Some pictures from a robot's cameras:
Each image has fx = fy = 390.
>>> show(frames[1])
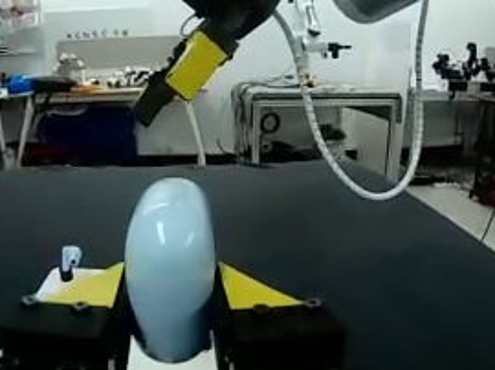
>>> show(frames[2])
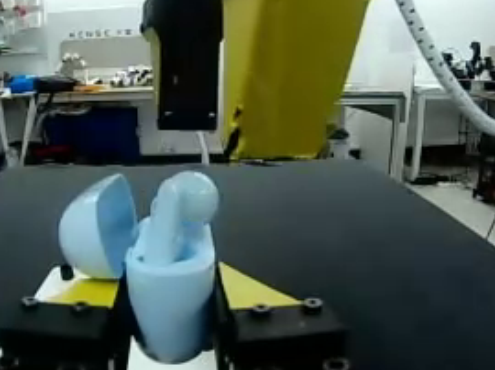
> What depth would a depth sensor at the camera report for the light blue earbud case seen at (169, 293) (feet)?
about 0.3 feet
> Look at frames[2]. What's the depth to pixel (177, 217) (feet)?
about 0.3 feet
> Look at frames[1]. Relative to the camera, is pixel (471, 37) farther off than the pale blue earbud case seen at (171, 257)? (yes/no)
yes
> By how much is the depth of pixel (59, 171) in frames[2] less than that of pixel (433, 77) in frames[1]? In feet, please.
8.1 feet
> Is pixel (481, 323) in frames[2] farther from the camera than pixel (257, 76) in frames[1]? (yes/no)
no
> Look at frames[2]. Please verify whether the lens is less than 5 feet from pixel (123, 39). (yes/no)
no
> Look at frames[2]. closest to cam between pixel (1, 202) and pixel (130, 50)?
pixel (1, 202)
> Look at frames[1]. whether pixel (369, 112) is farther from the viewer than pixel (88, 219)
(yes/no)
yes
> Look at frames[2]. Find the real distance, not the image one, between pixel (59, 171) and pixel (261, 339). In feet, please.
about 2.1 feet
